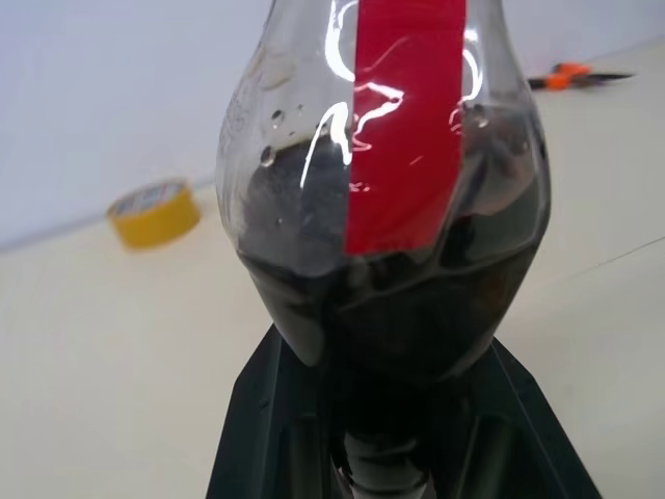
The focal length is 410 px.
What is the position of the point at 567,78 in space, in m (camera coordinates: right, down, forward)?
(0.316, -0.232, 0.543)

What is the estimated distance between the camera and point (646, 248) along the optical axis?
0.246 metres

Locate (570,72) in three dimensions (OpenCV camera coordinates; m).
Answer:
(0.327, -0.246, 0.554)

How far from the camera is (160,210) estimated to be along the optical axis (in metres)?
0.402

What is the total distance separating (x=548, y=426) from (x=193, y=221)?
42.0cm

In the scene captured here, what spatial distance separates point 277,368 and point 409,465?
0.029 m

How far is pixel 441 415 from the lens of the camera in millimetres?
66

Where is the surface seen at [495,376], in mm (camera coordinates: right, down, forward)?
(27, 21, 68)

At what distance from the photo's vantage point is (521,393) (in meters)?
0.065

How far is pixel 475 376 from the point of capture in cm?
6.8

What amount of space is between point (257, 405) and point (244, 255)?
23 mm

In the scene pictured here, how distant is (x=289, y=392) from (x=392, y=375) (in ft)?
0.053

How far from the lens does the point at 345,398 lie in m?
0.065

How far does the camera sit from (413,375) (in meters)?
0.062

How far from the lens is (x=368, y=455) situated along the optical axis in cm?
7.1

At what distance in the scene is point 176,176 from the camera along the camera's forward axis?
506 mm
